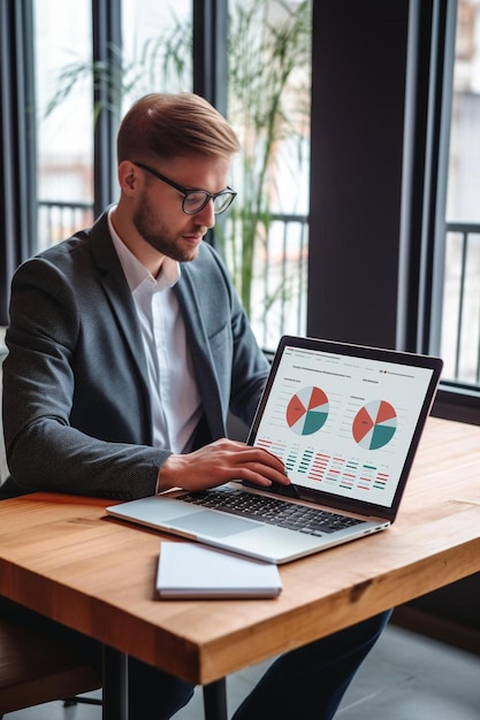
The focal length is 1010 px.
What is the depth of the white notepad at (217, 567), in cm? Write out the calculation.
Opposite edges: (156, 571), (278, 572)
Actual size ≈ 15.2 cm
Size in the image = √((278 − 156)² + (572 − 571)²) = 122 px
Depth = focal length × actual size ÷ size in the image = 1010 × 15.2 ÷ 122 = 125.8 cm
